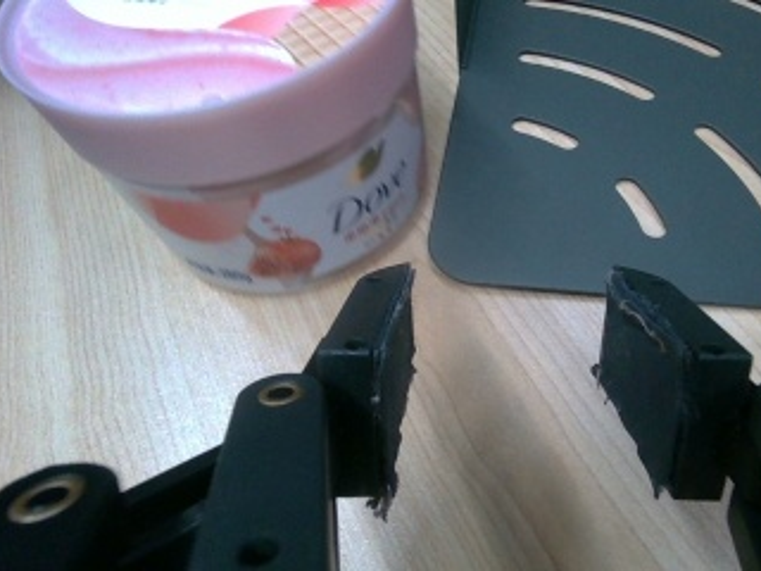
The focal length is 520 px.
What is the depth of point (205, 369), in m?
0.14
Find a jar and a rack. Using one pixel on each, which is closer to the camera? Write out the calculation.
Jar: at (229, 132), depth ≈ 10.2 cm
Rack: at (690, 153), depth ≈ 17.9 cm
Comparison: 10.2 < 17.9
Answer: jar
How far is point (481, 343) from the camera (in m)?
0.15
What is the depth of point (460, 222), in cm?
16.8
